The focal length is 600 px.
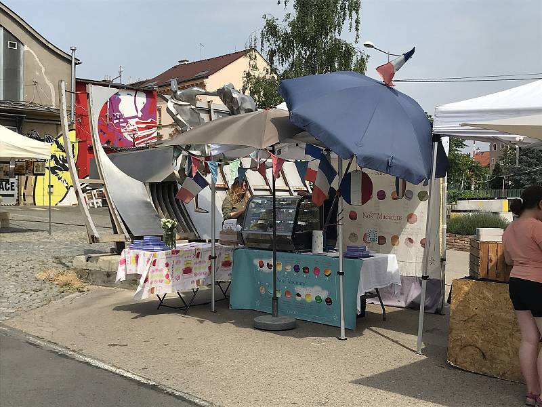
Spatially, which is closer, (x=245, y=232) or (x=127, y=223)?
(x=245, y=232)

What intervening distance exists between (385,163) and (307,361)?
2.11 meters

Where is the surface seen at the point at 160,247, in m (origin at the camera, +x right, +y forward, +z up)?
(-1.48, 8.01, -0.60)

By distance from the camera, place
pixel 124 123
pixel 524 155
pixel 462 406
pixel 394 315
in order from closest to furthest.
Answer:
pixel 462 406, pixel 394 315, pixel 124 123, pixel 524 155

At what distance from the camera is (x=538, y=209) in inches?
187

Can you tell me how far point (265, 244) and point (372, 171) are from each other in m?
2.13

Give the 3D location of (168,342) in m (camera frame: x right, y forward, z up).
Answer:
(-1.16, 6.76, -1.58)

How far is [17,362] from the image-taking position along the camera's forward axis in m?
6.02

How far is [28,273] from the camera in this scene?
11.1m

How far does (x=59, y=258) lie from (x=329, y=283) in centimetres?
733

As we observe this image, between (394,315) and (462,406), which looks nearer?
(462,406)

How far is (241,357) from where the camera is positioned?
6.11 meters

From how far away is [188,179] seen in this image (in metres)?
8.23

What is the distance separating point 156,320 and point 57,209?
67.1 ft

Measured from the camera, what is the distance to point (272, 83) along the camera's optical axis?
1107 inches

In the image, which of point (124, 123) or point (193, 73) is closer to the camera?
point (124, 123)

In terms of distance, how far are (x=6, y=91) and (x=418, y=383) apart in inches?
1089

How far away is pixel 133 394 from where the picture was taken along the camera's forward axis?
5.01m

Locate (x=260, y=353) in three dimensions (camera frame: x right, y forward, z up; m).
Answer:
(-0.11, 6.28, -1.57)

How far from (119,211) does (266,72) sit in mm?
19120

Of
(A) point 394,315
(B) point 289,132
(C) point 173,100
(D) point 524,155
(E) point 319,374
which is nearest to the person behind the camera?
(E) point 319,374

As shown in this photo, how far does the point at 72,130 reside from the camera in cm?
2881

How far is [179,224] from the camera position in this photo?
1156 centimetres
